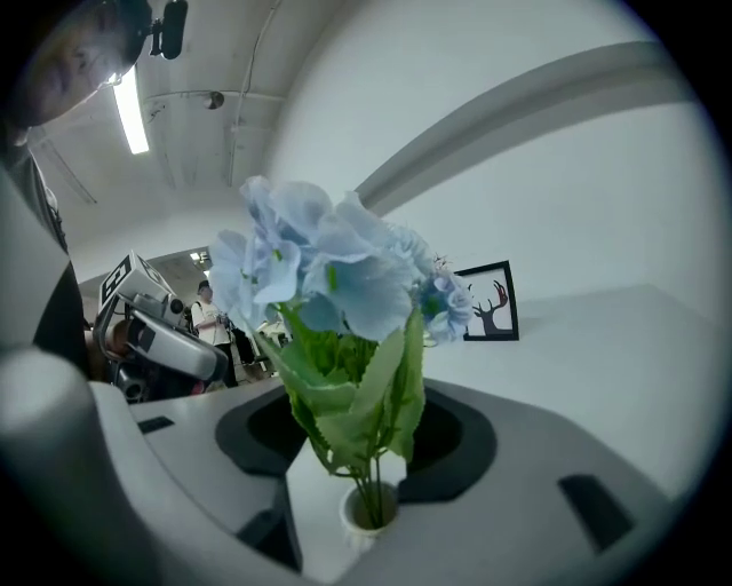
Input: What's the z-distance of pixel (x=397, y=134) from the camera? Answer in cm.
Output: Estimated at 57.9 centimetres.
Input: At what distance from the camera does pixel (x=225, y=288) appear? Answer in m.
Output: Looks like 0.069 metres.
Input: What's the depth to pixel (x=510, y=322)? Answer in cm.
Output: Maybe 34.5 centimetres.
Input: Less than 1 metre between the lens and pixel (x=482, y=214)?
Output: yep
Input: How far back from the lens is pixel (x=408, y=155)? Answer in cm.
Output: Approximately 63.7 centimetres.
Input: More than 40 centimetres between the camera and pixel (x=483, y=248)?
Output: yep
